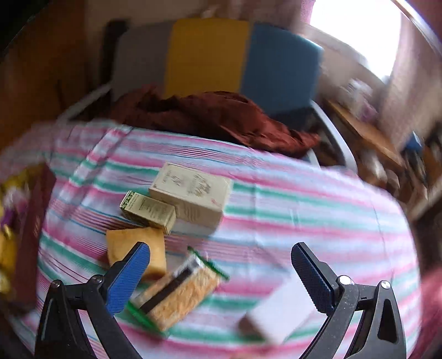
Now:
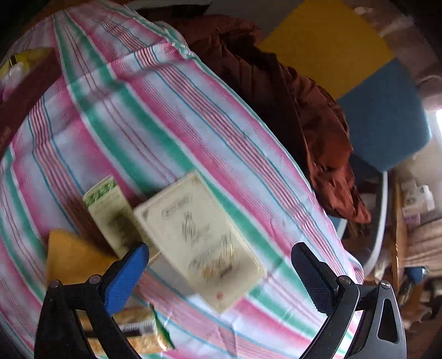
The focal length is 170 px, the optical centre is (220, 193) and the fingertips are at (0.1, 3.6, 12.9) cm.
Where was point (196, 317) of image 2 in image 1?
[228, 247]
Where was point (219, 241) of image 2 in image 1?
[194, 178]
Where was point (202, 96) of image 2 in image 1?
[151, 143]
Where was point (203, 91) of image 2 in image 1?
[150, 141]
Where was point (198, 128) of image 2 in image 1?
[160, 158]
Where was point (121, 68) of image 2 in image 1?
[97, 155]
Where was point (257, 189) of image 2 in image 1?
[210, 164]
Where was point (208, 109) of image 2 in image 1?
[159, 147]
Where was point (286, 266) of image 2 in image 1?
[260, 189]
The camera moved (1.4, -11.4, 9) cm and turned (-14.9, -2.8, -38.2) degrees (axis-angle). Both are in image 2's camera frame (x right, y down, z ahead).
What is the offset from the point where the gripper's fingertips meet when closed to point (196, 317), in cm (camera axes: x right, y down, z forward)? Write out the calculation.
Same point in image 1: (228, 247)
Lens distortion: too large to triangulate
Estimated depth ≈ 13.6 cm
Right of the camera ≈ -2.4 cm
Down from the camera ≈ 12.4 cm
Offset = (right, down, depth) - fingertips = (-2.4, 12.4, 13.6) - (0.1, 3.6, 12.9) = (-2.5, 8.8, 0.7) cm
Between the fingers? no
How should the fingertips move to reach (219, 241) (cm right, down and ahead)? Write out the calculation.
Same point in image 1: (194, 178)
Lens distortion: small
Corrected for the turn = (194, 178) rotated by (14.9, 2.8, 38.2) degrees = (231, 123)
Shift in y = 123 - 241 = -118 px
Pixels from centre = 123 - 193 = -70 px
Depth = (focal length × move down - pixels from centre × move ahead) / shift = (170 × (-11.4) - (-70) × 9) / (-118) = (-1938 - (-630)) / (-118) = -1308 / (-118) = 11.1 cm
Right of the camera = (x - centre x) × depth / focal length = (219 - 220) × 11.1 / 170 = -0.1 cm
Down from the camera = (y - centre y) × depth / focal length = (241 - 193) × 11.1 / 170 = 3.1 cm
Offset = (right, down, depth) - fingertips = (-0.1, 3.1, 11.1) - (0.1, 3.6, 12.9) = (-0.2, -0.5, -1.8) cm
Between the fingers? yes
